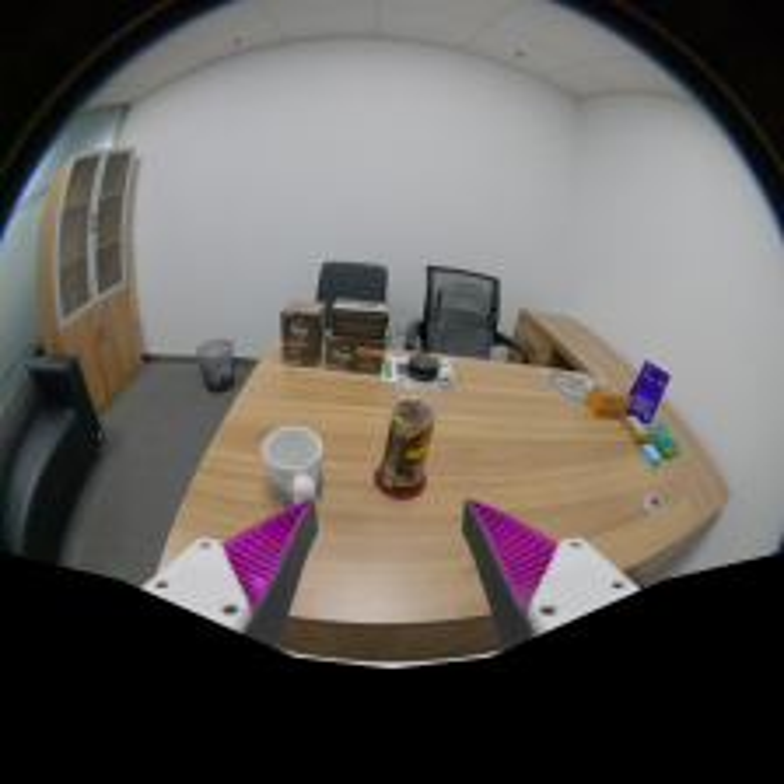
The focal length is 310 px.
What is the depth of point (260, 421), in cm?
58.3
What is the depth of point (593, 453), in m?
0.624
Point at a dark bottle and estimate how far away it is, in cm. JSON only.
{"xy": [400, 470], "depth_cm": 44.4}
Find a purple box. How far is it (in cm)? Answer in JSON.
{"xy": [652, 383], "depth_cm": 70.9}
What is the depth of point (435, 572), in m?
0.370
